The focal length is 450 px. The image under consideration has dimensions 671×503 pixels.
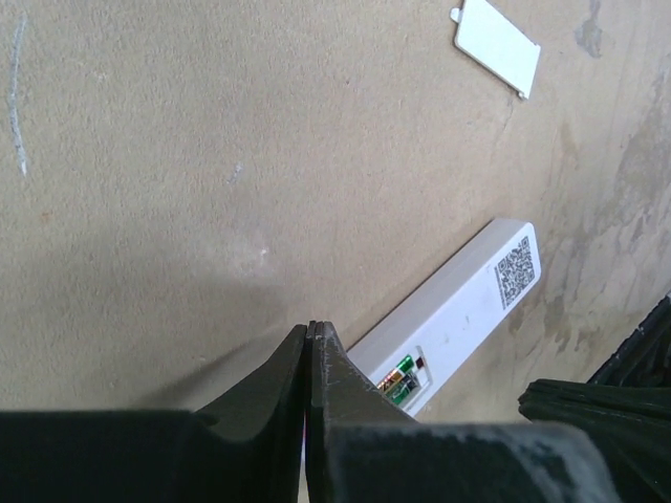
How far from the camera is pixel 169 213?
13.2cm

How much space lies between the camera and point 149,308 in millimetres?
133

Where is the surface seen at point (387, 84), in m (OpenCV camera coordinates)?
(0.020, -0.064, 0.173)

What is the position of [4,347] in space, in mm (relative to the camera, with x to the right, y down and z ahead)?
(-84, 24, 113)

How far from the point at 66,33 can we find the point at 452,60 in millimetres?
145

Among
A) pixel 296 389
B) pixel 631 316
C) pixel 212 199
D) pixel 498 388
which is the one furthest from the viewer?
pixel 631 316

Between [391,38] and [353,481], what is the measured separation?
17.0cm

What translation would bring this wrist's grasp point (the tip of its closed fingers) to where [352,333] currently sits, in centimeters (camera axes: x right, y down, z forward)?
(1.4, 0.8, 3.7)

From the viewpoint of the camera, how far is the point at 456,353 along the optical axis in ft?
0.64

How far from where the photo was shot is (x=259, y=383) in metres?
0.09

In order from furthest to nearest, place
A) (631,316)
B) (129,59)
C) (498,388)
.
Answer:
(631,316), (498,388), (129,59)

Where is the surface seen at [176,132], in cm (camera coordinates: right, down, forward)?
(-4.6, -3.4, 13.0)

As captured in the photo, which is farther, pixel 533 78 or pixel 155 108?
pixel 533 78

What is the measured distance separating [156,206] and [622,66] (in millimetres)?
302

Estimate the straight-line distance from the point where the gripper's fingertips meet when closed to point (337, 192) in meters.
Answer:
0.05

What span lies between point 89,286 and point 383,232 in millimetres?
108

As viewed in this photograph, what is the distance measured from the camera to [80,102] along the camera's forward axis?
11.4 cm

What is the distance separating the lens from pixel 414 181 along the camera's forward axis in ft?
0.62

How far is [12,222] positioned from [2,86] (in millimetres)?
32

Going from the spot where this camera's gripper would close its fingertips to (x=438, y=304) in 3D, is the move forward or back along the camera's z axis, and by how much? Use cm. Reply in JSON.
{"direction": "forward", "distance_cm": 3.7}

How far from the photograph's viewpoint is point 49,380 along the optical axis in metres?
0.12

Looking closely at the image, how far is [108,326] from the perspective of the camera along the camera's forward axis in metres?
0.13

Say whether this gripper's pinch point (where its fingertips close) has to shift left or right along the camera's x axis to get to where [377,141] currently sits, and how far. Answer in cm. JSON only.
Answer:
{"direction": "right", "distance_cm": 2.4}

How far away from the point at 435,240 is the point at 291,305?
0.257 ft

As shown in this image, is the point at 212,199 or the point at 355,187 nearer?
the point at 212,199

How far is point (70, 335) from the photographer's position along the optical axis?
0.400 ft

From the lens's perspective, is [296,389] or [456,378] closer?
[296,389]
